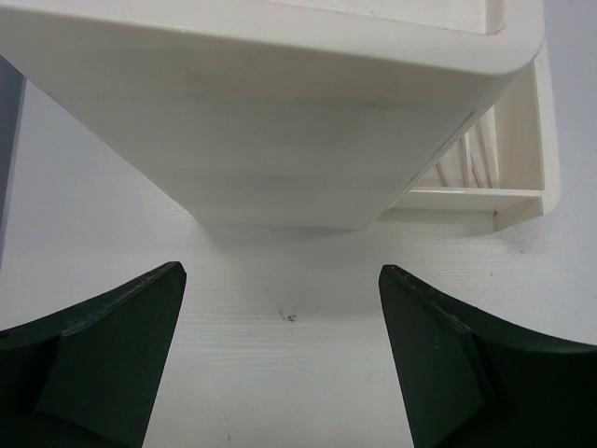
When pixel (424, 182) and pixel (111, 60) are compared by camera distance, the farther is pixel (424, 182).
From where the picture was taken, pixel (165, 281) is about 13 cm away.
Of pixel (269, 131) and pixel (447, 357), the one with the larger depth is pixel (269, 131).
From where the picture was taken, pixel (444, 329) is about 9 cm away.
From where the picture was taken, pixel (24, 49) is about 11 cm away.
